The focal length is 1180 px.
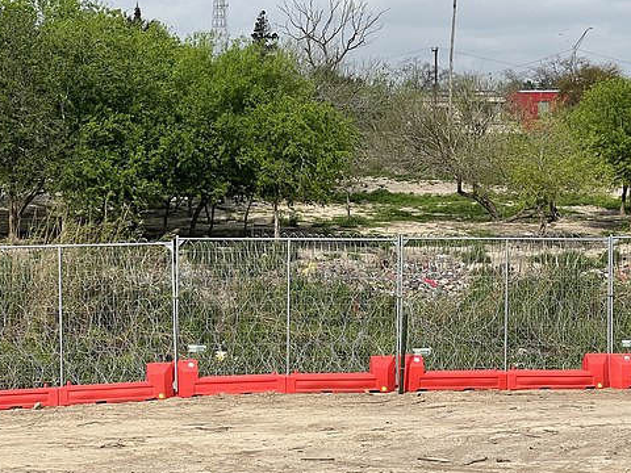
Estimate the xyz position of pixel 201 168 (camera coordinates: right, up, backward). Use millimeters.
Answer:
(-3786, 2254, -39349)

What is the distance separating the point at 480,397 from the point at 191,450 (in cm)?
532

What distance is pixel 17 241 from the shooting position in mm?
24262

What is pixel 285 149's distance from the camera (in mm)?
40230

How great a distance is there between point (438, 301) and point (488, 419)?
401cm

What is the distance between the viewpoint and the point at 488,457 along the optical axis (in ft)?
44.3

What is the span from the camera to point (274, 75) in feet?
145

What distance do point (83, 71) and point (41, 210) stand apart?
16371 mm

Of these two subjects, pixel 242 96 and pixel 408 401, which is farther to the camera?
pixel 242 96

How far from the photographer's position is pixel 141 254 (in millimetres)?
18460

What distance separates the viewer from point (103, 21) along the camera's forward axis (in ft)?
146

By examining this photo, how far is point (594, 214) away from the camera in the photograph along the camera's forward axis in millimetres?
54626

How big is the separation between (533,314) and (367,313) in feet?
8.86

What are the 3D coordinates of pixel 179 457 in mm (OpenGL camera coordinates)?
(-1542, -2510, -13427)

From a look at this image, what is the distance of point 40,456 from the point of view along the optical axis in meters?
13.5

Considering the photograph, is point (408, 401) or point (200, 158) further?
point (200, 158)

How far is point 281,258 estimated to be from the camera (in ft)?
60.1

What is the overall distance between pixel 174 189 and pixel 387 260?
19852mm

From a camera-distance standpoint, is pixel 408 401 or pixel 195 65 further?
pixel 195 65

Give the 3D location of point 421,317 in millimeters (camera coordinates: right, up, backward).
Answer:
(1724, -1317, -19253)

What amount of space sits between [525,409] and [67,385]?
6.61 metres
